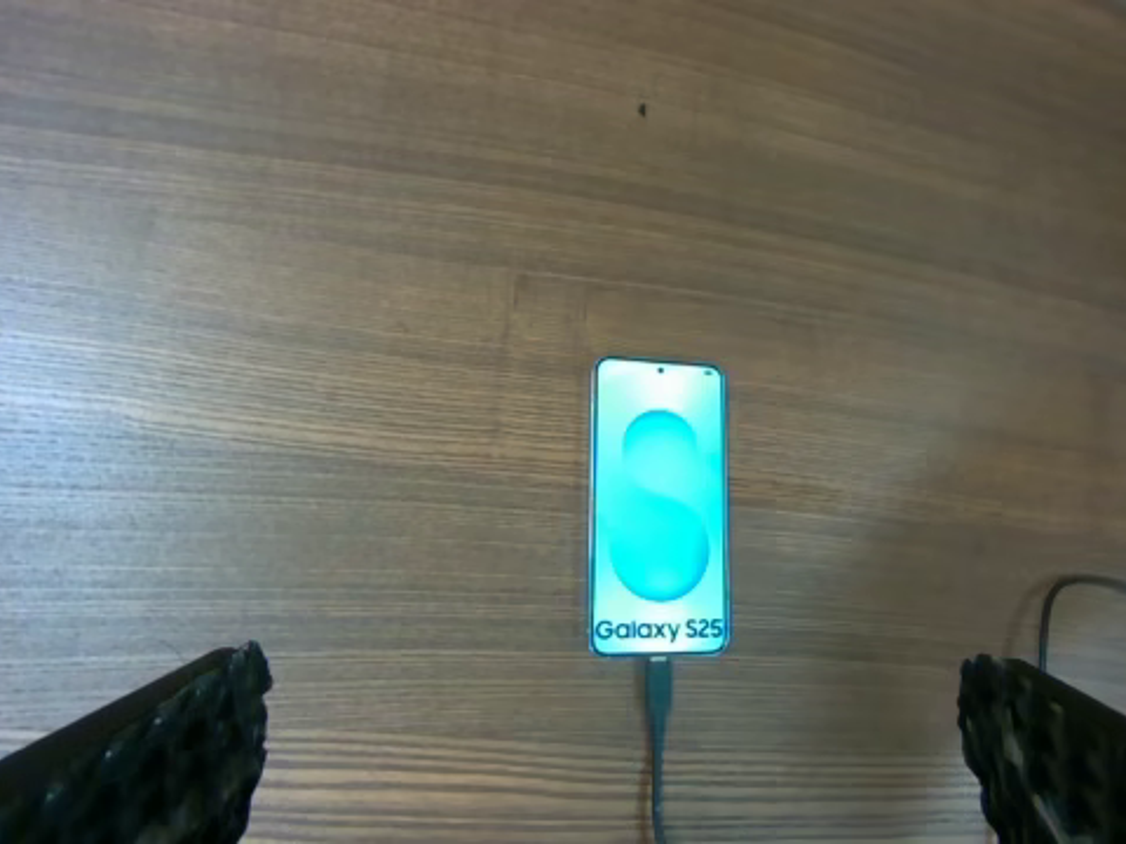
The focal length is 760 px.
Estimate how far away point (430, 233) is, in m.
0.374
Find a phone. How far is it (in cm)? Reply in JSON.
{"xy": [660, 495], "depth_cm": 38.0}
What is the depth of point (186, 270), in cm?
33.8
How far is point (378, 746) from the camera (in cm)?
32.8
